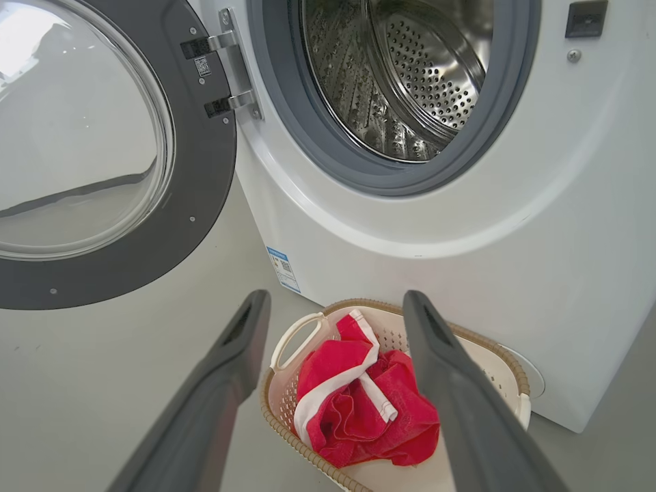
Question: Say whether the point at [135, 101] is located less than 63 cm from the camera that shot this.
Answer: Yes

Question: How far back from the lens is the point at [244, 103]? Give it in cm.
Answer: Approximately 51.9 cm

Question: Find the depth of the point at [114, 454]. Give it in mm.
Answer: Approximately 553 mm

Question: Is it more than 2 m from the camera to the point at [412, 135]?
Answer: No

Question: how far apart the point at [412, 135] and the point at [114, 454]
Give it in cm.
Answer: Approximately 84.7 cm

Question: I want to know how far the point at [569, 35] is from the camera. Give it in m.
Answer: Approximately 0.248 m

